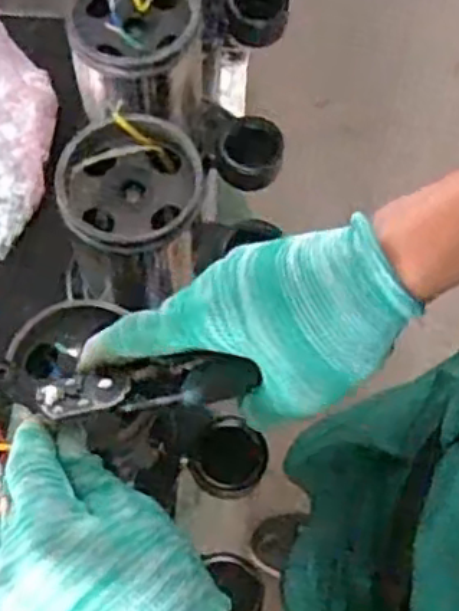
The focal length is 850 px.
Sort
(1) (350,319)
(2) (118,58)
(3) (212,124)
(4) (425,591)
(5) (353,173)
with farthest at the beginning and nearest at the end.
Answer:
(5) (353,173) > (3) (212,124) > (2) (118,58) > (1) (350,319) > (4) (425,591)

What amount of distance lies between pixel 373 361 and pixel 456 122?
1331mm

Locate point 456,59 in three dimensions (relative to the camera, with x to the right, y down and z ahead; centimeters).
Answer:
(43.7, -47.5, 167.5)

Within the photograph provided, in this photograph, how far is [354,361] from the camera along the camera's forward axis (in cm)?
40.8

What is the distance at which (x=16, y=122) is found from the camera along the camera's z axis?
68.1 centimetres

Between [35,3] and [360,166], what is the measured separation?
928 mm

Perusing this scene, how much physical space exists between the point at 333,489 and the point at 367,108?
1.238 meters

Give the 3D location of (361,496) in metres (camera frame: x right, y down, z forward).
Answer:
(0.071, 0.104, 0.462)

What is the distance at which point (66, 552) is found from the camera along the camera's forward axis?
1.173ft

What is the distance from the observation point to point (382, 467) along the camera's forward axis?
452mm

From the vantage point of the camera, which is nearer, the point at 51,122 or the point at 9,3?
the point at 51,122

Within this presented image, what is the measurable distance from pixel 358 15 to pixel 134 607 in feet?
4.930

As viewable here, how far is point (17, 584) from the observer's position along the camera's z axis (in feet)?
1.181

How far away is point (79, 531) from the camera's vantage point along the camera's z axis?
0.364 metres

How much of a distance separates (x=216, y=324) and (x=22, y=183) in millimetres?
324

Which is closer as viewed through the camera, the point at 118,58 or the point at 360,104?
the point at 118,58

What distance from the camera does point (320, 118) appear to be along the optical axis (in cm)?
160.9

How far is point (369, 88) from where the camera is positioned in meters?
1.634

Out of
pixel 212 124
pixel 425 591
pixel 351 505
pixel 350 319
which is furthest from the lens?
pixel 212 124

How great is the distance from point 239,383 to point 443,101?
1343mm

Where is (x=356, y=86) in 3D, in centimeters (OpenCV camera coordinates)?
(23.8, -41.3, 162.7)

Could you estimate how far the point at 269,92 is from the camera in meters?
1.574

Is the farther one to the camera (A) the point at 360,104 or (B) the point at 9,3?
(A) the point at 360,104
